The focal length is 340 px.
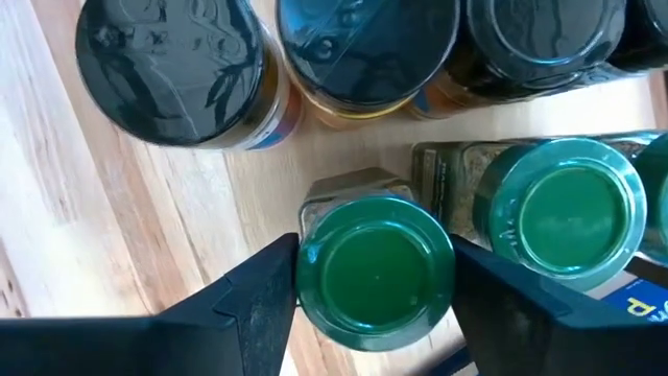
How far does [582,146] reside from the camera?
0.092 meters

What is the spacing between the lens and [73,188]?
0.776ft

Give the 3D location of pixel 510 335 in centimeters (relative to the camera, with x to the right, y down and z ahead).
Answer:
(3.5, 3.0, 7.0)

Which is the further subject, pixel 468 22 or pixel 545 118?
pixel 545 118

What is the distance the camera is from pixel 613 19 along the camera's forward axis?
0.287 feet

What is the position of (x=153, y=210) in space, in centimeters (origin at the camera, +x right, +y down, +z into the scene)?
(-13.3, 1.4, 24.0)

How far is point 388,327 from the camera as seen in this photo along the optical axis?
8.8 centimetres

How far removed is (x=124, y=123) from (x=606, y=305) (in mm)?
110

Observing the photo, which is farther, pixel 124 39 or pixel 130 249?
pixel 130 249

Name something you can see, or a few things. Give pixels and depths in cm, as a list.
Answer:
- green-lidded jar (376,273): 8.7 cm

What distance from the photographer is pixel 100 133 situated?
0.233 meters

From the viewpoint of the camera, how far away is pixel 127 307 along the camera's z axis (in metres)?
0.249

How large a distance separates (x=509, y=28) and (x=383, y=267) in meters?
0.070

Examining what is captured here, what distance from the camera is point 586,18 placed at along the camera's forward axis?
87mm

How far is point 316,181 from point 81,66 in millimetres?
164

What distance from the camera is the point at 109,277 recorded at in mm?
245

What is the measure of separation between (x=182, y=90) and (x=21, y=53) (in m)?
0.238
